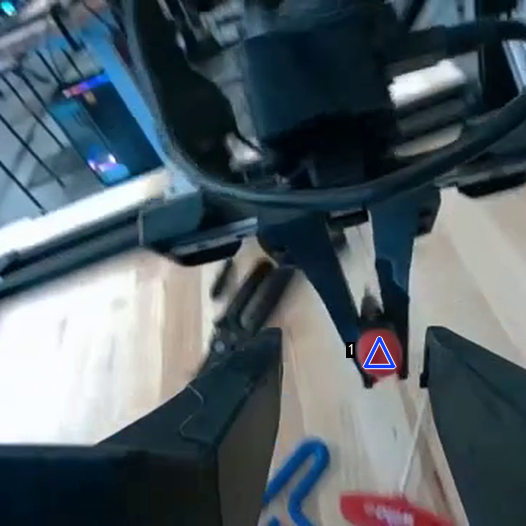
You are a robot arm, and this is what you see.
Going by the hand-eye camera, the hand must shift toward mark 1 down.
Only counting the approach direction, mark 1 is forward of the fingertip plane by 3.1 centimeters.
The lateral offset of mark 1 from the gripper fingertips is 0.9 centimeters right.
